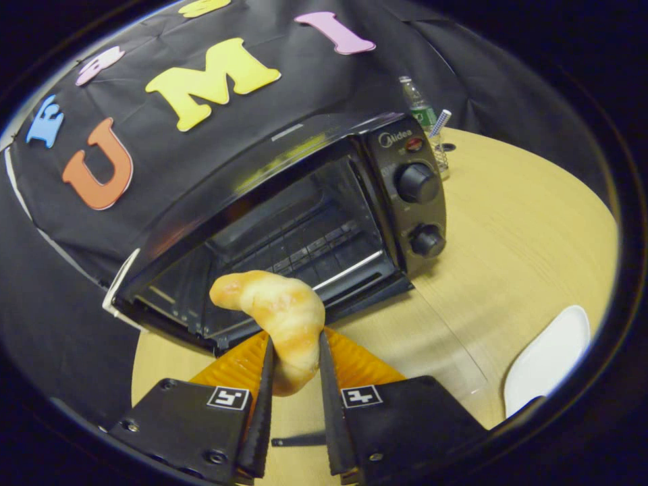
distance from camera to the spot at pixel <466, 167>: 365 mm
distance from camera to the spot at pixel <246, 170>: 203 mm
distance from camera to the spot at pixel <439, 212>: 198 mm
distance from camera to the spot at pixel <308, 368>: 108 mm
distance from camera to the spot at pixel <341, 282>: 236 mm
